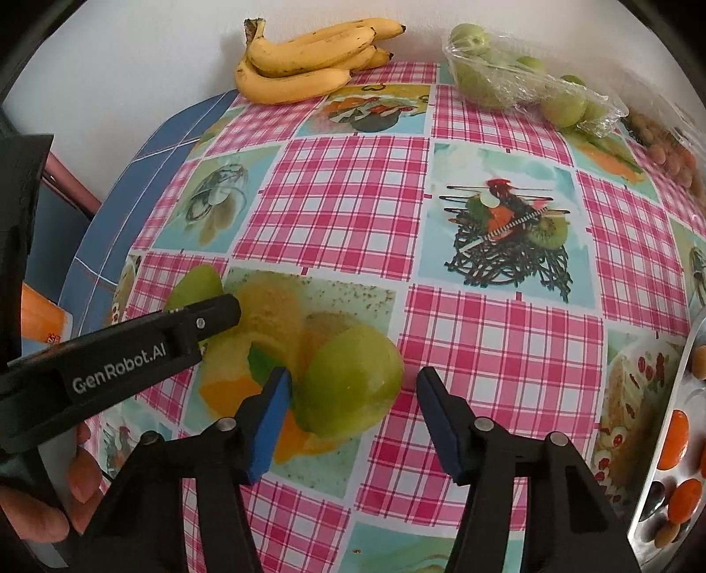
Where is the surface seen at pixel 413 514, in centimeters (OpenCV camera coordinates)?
(3.0, 10.5, 10.2)

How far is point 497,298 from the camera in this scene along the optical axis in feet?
0.426

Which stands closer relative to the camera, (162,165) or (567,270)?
(567,270)

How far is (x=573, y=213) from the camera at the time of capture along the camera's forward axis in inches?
5.24

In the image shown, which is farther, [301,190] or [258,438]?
[301,190]

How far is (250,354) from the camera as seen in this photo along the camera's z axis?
151 mm

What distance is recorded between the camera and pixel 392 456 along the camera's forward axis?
0.380ft

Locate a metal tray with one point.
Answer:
(689, 423)

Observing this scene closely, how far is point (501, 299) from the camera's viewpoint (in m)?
0.129

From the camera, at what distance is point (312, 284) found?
157 mm

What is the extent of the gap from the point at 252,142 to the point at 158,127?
444 millimetres

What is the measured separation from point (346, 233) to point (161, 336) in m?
0.123

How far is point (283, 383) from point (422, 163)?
168 millimetres

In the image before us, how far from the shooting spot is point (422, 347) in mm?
131

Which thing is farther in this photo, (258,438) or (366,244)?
(366,244)

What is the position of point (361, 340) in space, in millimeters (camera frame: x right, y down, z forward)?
(4, 15, 107)

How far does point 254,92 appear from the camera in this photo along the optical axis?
0.242m

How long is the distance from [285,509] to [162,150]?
507mm
